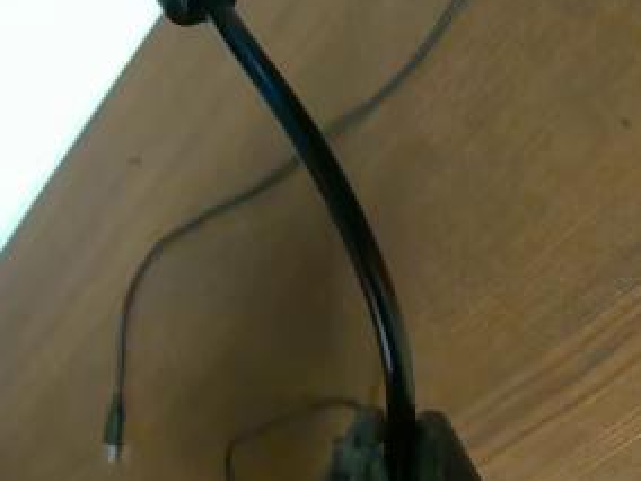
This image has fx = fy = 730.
Pixel (380, 245) appears at a camera distance of 43.0 cm.
The distance between the camera and pixel (416, 44) comes out to 41.9 cm.
Going straight from pixel (416, 44) to pixel (520, 407) covers 21.0 cm.
The estimated depth of pixel (637, 353) from the camera is 32.8 cm.
In camera coordinates, pixel (520, 407) has a depth of 36.7 cm.
The distance between the camera and pixel (21, 396) comes out to 69.1 cm.
